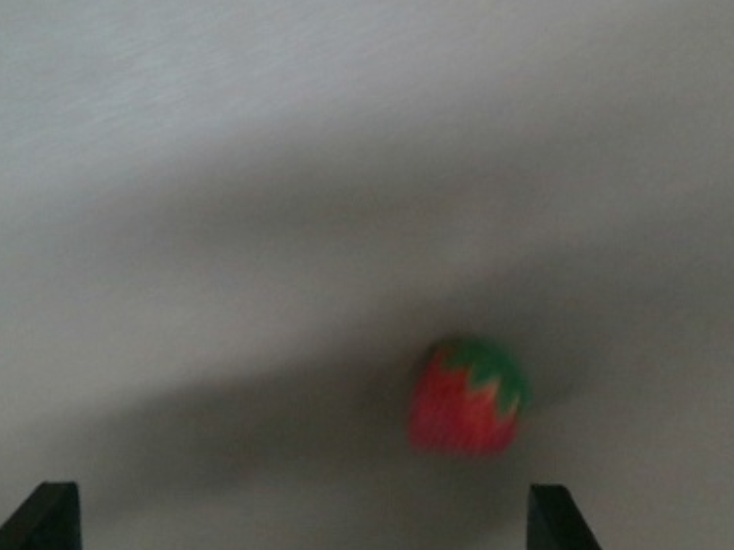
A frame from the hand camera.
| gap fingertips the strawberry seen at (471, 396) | 6.1 centimetres. |
